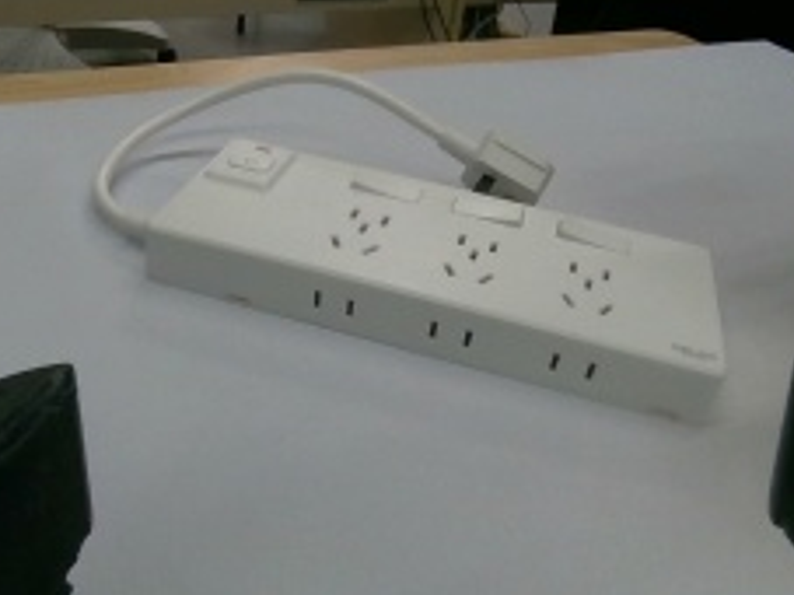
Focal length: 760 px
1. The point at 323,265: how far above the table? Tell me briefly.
Its height is 25 mm.
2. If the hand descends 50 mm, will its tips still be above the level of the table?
yes
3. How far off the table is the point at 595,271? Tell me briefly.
Its height is 25 mm.
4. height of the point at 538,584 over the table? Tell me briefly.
Its height is 0 mm.
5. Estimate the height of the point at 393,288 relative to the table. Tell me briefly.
Its height is 24 mm.
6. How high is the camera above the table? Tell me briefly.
The camera is at 179 mm.
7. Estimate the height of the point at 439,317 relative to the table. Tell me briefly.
Its height is 17 mm.
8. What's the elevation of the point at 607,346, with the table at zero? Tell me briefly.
It's 23 mm up.
